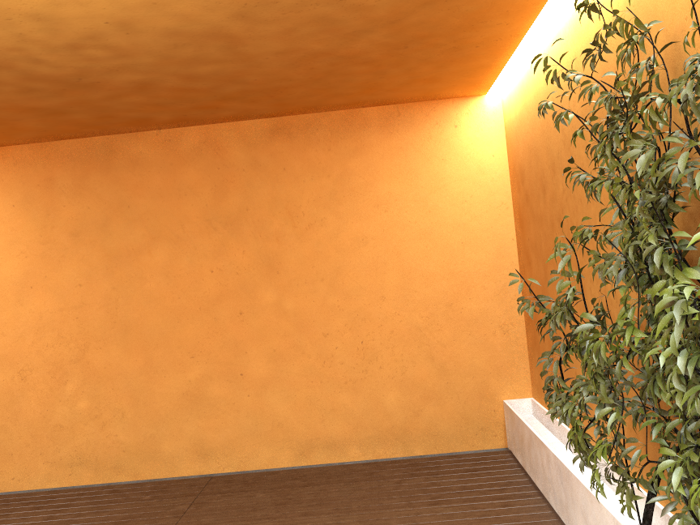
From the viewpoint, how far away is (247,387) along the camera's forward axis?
6182mm

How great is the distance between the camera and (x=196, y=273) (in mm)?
6199

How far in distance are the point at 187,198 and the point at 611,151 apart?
4.32 metres

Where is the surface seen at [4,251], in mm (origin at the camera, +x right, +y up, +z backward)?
(-3020, 96, -6258)

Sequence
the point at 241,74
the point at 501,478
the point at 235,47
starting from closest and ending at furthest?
the point at 235,47 → the point at 241,74 → the point at 501,478

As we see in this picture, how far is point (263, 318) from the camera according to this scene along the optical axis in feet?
20.3

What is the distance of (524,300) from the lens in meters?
3.38

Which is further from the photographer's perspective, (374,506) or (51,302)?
(51,302)

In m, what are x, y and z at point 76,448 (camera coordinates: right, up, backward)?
(-2.37, -1.61, -6.23)

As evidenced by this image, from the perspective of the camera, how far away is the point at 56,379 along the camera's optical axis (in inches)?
246

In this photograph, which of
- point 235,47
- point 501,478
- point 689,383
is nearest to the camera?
point 689,383

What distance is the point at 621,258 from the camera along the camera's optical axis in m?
2.22

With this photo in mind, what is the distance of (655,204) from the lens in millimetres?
2188

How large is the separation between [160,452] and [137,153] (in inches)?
102

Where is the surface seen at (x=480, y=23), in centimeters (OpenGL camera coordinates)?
(77, 141, -423)

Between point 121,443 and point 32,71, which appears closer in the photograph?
point 32,71

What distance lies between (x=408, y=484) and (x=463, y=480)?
40cm

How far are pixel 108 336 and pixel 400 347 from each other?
2.53 metres

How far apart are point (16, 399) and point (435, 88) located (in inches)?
175

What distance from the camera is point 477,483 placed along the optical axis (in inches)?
204

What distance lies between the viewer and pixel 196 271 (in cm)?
620

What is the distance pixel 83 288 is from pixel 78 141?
1287mm

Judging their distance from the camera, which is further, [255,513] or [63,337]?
[63,337]
